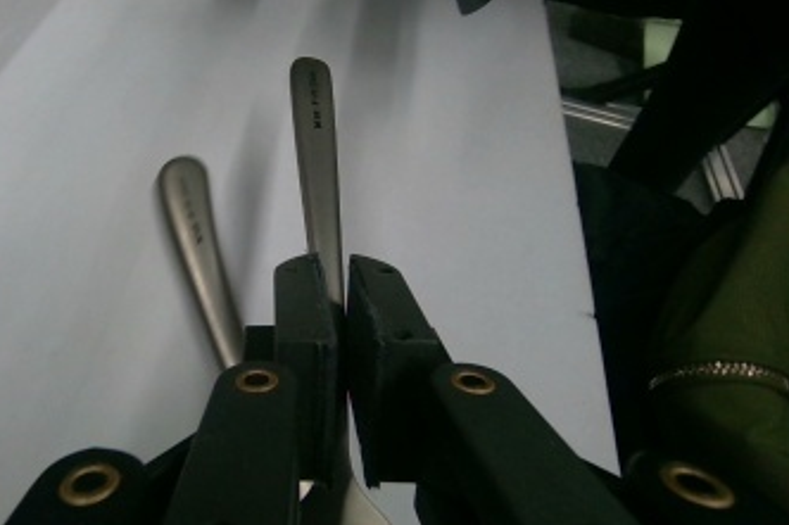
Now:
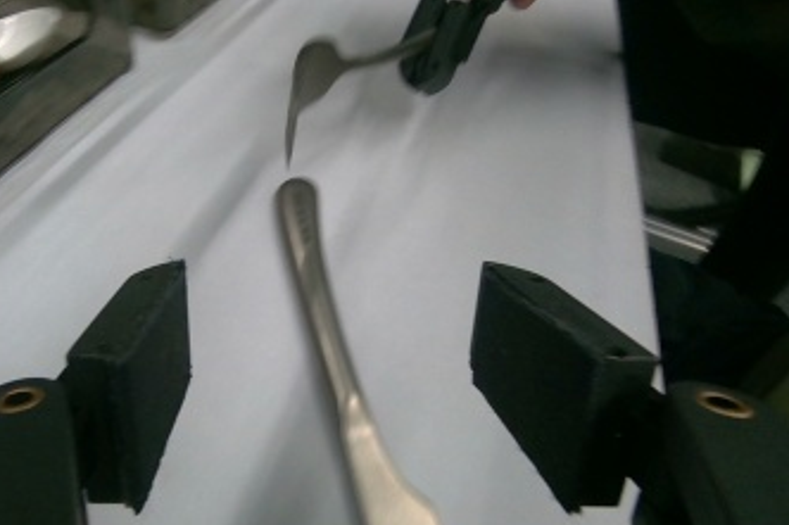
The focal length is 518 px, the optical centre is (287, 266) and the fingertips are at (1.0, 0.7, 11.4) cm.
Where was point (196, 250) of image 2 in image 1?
[65, 271]
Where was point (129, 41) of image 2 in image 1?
out of view
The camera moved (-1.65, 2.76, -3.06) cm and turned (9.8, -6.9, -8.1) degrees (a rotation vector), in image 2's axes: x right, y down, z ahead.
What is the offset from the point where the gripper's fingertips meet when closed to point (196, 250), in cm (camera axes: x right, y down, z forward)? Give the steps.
Same point in image 1: (65, 271)
Lens distortion: small
Corrected for the turn = (65, 271) rotated by (-9.8, 6.9, 8.1) degrees = (129, 332)
Shift in y = 332 − 250 = 82 px
Pixels from centre = 332 − 266 = 66 px
Depth = (focal length × move down − pixels from centre × move ahead) ÷ shift = (518 × 2.76 − 66 × (-3.06)) ÷ 82 = (1429.68 − (-201.96)) ÷ 82 = 1631.64 ÷ 82 = 19.9 cm
Right of the camera = (x − centre x) × depth ÷ focal length = (196 − 287) × 19.9 ÷ 518 = -3.5 cm
Down from the camera = (y − centre y) × depth ÷ focal length = (250 − 266) × 19.9 ÷ 518 = -0.6 cm
Offset = (right, down, depth) − fingertips = (-3.5, -0.6, 19.9) − (1.0, 0.7, 11.4) = (-4.5, -1.3, 8.5) cm
If I closed now, would that point be between the fingertips? no
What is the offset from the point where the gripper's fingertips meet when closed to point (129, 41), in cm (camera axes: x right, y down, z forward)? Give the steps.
Same point in image 1: out of view, so can't triangulate
Estimated depth ≈ 26.7 cm
Right of the camera = (x − centre x) × depth ÷ focal length = (129 − 287) × 26.7 ÷ 518 = -8.1 cm
Down from the camera = (y − centre y) × depth ÷ focal length = (41 − 266) × 26.7 ÷ 518 = -11.6 cm
Offset = (right, down, depth) − fingertips = (-8.1, -11.6, 26.7) − (1.0, 0.7, 11.4) = (-9.1, -12.3, 15.3) cm
If I closed now, would that point be between the fingertips? no
